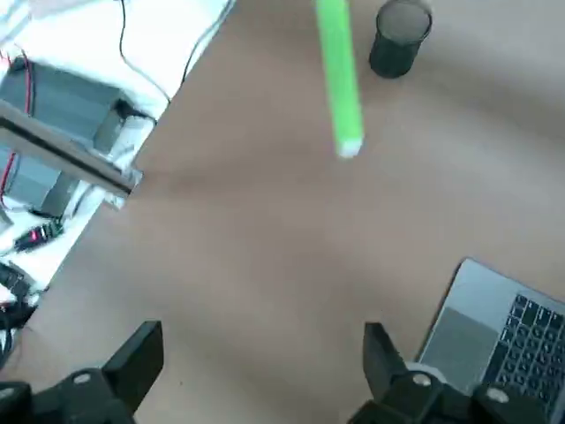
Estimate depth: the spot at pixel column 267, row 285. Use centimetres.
Roughly 57.2 cm.
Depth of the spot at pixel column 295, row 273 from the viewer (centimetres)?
Roughly 57.2 cm.
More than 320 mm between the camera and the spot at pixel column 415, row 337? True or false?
True.
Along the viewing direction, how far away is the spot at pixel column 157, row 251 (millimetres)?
Roughly 600 mm.
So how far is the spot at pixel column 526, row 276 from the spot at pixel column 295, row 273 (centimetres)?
Roughly 36.9 cm.
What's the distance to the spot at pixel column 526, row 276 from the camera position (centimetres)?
Roughly 54.0 cm.
